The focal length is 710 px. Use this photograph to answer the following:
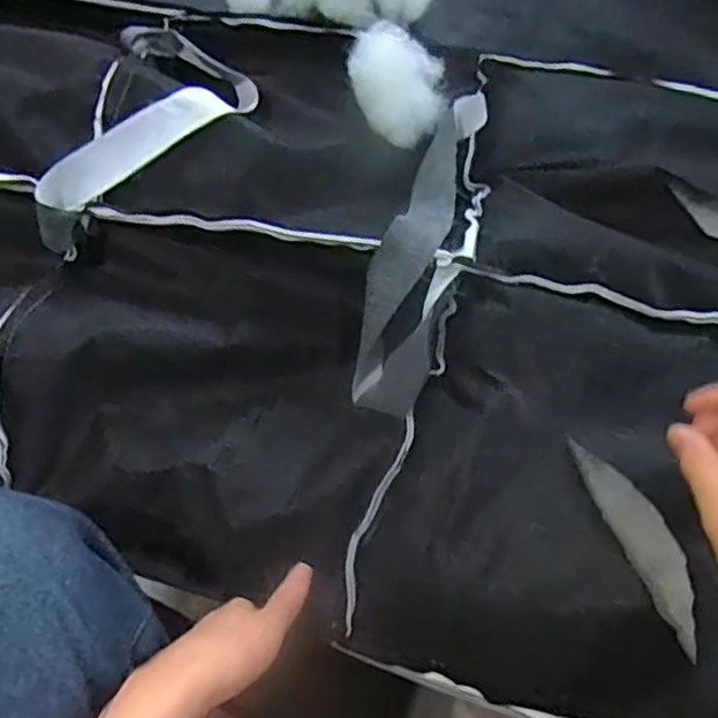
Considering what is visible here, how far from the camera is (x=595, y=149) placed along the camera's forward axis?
55.3 cm

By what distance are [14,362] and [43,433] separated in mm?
54

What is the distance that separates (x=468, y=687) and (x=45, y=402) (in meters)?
0.338

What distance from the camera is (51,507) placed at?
0.401m

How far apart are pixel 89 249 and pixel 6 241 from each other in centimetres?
6.0

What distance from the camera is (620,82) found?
1.948ft

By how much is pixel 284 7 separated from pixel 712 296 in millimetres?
445

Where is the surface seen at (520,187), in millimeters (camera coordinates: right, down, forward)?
(125, -133, 548)

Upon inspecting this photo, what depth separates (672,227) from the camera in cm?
50.6

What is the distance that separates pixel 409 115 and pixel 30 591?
44.1 cm

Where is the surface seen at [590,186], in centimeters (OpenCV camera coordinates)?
(17.4, -13.0, 53.1)

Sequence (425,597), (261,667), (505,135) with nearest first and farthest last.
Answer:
(261,667) < (425,597) < (505,135)

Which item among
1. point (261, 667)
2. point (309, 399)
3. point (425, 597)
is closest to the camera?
point (261, 667)

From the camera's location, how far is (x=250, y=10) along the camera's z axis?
640mm

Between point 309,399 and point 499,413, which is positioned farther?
point 309,399

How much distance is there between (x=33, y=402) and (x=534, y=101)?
453 mm

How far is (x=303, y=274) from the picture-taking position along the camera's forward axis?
505 mm

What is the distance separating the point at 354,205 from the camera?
1.851 ft

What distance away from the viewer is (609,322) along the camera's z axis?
1.514 feet

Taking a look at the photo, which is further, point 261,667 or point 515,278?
point 515,278

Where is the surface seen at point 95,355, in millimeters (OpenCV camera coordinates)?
(-185, -2, 495)

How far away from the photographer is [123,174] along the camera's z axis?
0.529 metres
